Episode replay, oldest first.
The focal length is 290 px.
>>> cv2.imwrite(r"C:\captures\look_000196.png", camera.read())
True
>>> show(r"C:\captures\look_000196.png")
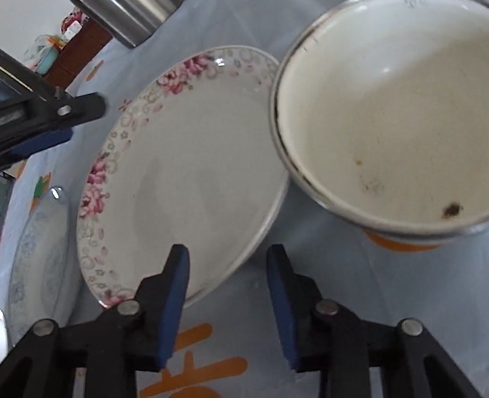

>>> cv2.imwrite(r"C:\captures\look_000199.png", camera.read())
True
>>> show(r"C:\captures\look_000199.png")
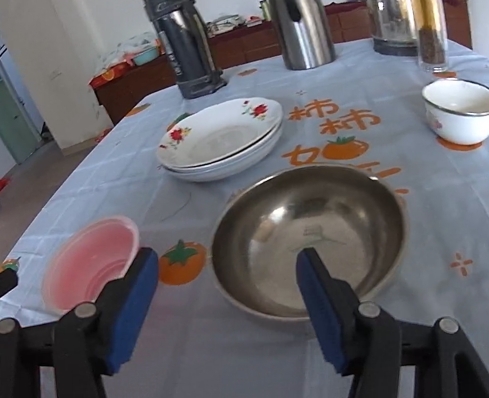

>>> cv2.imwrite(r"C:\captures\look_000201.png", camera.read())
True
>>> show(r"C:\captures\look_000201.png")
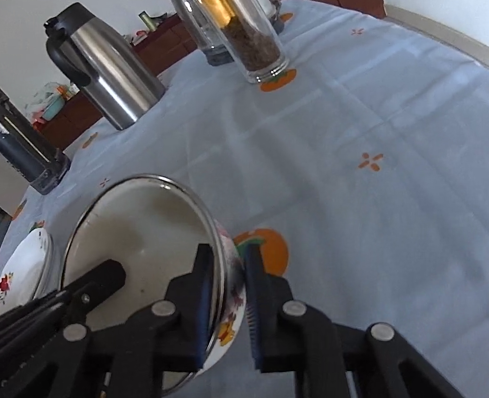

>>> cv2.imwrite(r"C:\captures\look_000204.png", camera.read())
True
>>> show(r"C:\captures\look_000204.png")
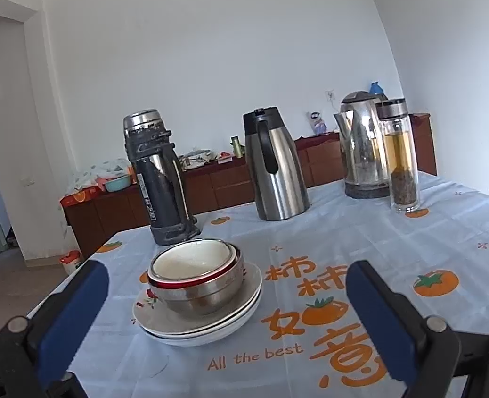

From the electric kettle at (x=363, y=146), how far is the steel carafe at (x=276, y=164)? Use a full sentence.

The straight-line distance between the electric kettle at (x=363, y=146) and the steel carafe at (x=276, y=164) is 8.9 in.

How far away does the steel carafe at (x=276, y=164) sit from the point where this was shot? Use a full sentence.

The image puts the steel carafe at (x=276, y=164) at a depth of 23.9 in.

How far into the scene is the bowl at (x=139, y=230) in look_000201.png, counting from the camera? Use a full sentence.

The bowl at (x=139, y=230) in look_000201.png sits 6.1 in from the camera.

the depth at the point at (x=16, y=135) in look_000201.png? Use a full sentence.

The point at (x=16, y=135) in look_000201.png sits 17.9 in from the camera.

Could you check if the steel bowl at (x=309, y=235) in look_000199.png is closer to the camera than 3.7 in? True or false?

False.

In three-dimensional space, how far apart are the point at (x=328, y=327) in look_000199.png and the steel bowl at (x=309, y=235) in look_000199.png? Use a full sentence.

The straight-line distance between the point at (x=328, y=327) in look_000199.png and the steel bowl at (x=309, y=235) in look_000199.png is 5.0 in.

